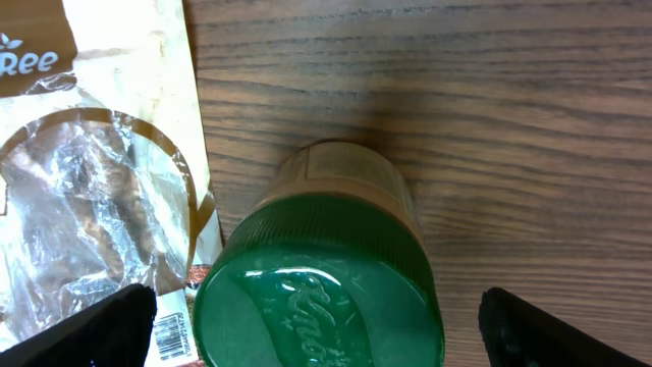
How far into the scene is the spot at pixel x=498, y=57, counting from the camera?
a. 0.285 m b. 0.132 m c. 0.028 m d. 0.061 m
b
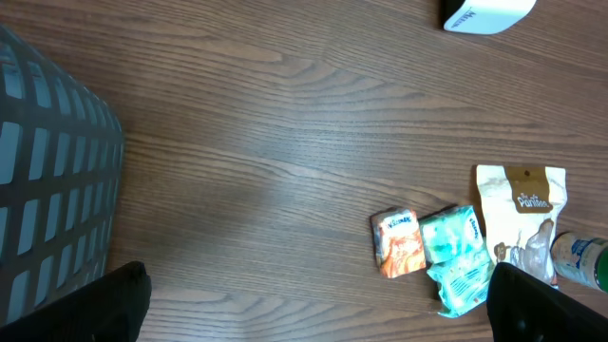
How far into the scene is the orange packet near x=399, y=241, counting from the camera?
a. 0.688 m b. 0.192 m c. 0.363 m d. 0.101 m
c
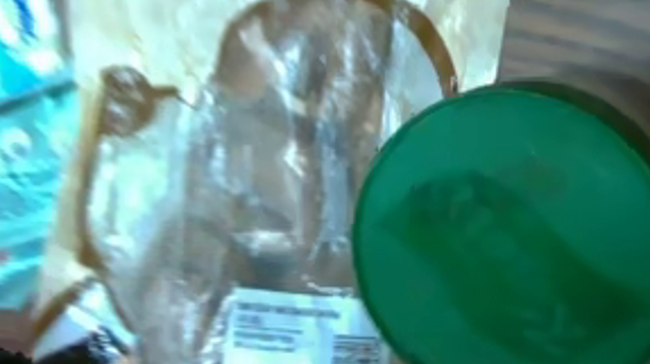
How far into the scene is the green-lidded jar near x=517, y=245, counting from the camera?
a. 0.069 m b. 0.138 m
b
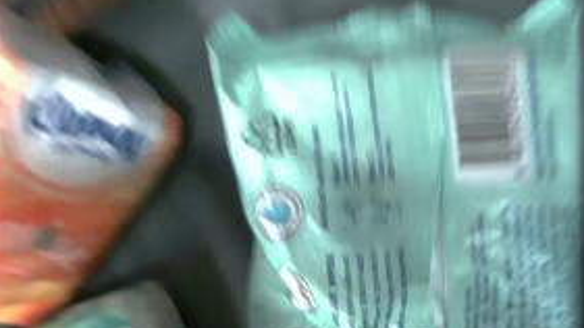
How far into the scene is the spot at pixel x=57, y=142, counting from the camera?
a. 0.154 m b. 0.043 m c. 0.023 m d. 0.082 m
a
